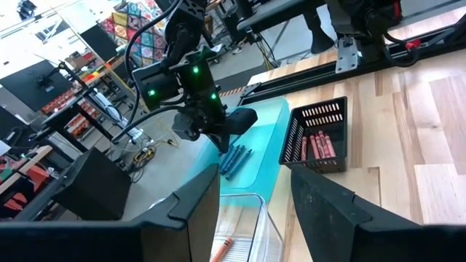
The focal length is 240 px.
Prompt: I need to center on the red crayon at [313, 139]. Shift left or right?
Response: right

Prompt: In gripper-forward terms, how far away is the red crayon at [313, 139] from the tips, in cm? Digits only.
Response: 34.1

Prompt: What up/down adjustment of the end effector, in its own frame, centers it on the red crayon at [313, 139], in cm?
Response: 11.6 down

